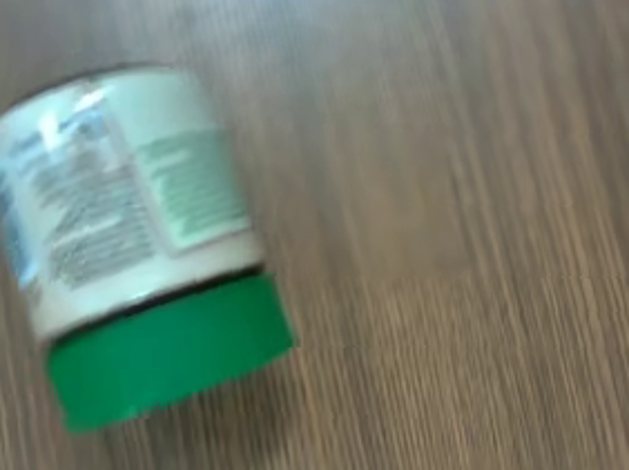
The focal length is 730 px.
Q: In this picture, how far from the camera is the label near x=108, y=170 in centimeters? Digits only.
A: 17.3
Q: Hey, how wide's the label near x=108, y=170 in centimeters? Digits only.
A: 6.2
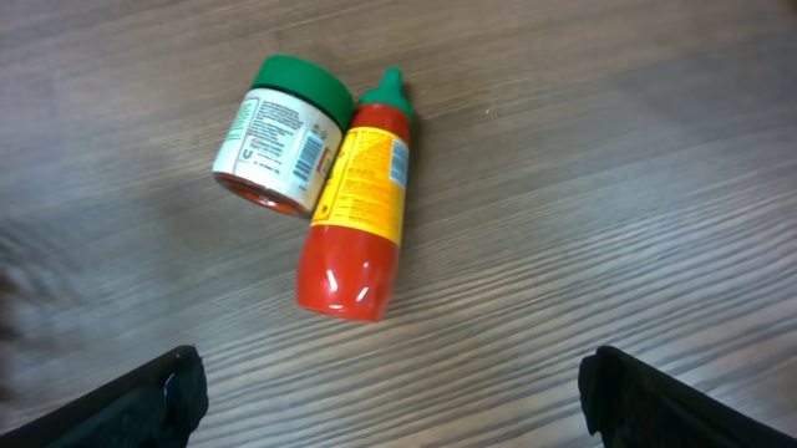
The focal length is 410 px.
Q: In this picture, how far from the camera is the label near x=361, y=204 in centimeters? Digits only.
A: 24.0
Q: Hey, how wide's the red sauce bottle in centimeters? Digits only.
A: 5.0
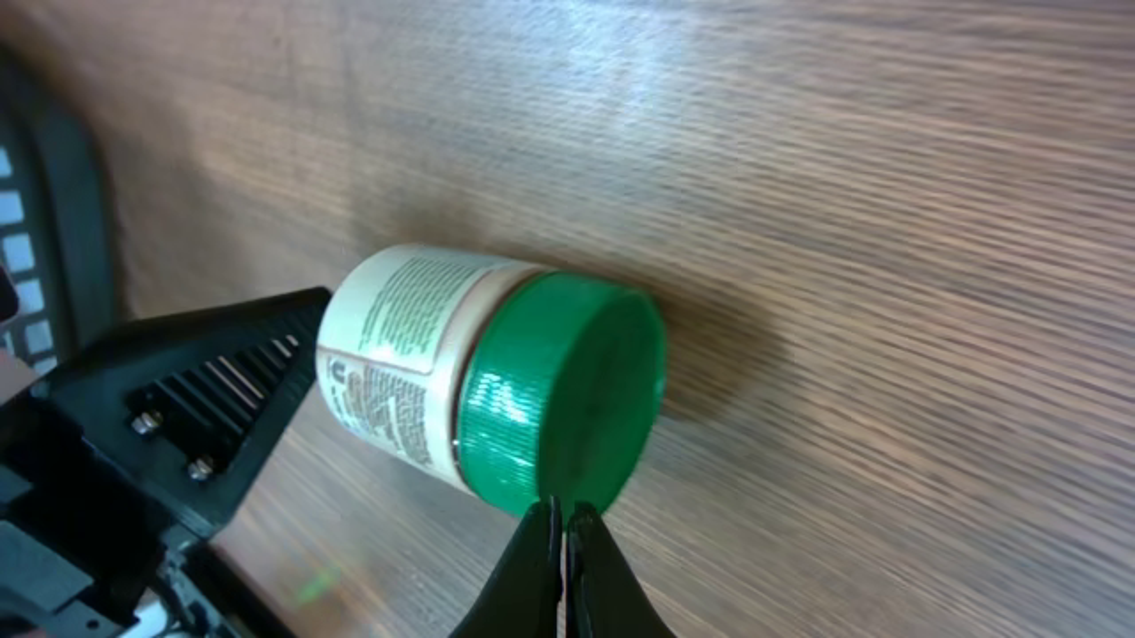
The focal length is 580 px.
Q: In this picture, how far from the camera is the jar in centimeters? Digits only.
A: 13.2
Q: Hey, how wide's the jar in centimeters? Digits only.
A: 5.9
